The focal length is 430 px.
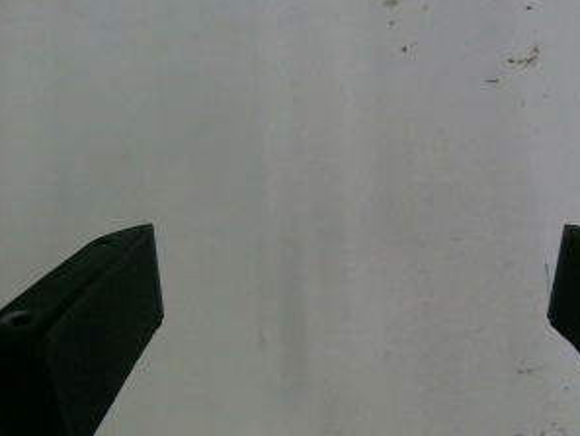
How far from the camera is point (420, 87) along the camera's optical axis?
0.183 metres

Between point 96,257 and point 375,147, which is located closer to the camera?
point 96,257

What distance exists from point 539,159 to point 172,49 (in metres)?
0.169

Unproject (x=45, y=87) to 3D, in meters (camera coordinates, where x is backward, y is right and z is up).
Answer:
(-0.195, -0.108, 0.058)

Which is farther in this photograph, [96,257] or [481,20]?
[481,20]

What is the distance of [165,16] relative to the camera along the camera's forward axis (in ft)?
0.632

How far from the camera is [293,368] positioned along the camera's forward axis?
181 millimetres

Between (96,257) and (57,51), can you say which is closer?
(96,257)

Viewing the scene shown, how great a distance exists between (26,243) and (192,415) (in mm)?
104

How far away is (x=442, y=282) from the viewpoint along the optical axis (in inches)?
7.03

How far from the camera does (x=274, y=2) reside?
0.622 ft

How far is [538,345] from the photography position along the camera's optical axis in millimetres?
174

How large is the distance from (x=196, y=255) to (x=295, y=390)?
7.1 centimetres

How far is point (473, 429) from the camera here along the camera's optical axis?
17.4 cm

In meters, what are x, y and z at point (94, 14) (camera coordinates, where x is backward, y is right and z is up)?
(-0.195, -0.087, 0.091)

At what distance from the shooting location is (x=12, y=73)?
7.71 inches

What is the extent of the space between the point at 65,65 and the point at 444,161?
173mm

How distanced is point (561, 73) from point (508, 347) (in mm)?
122

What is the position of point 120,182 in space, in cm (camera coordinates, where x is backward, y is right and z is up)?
(-19.0, -7.4, 1.5)

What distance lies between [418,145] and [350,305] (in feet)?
0.248

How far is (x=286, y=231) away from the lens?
0.184 meters
